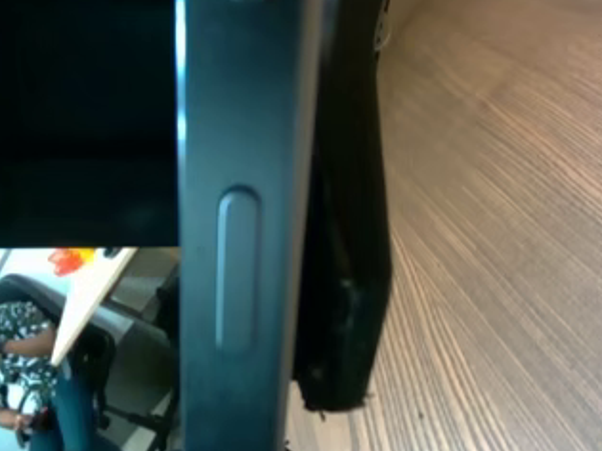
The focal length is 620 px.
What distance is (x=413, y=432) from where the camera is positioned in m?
0.42

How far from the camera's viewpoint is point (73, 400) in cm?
204.4

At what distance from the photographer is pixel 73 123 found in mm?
115

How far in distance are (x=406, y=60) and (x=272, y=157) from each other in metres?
0.69

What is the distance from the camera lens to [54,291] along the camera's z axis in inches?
89.89

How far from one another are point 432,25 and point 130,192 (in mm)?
637

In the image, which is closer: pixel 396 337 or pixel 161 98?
pixel 161 98

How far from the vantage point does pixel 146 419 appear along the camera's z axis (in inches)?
89.87

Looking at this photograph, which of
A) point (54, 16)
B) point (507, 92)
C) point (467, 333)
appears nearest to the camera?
point (54, 16)

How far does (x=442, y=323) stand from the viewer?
45.5 cm

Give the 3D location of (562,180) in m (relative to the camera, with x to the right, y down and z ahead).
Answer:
(0.170, -0.029, 0.431)

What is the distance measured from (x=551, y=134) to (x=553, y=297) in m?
0.13

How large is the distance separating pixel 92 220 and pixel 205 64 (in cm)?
8.4

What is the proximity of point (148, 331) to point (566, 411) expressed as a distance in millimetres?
2092

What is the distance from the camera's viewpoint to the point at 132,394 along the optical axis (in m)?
2.27

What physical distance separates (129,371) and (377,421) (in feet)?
6.52

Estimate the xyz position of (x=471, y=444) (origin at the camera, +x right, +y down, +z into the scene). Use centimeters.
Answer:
(10.1, 13.2, 38.2)

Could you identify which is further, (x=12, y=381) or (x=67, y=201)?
(x=12, y=381)

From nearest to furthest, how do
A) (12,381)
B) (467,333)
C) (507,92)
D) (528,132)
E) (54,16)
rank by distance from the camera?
(54,16), (467,333), (528,132), (507,92), (12,381)

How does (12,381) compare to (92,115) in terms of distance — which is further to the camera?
(12,381)

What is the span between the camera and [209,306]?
4.9cm

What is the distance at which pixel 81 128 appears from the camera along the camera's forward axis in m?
0.12

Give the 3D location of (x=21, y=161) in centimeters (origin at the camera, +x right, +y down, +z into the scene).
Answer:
(-5.4, -1.2, 11.5)
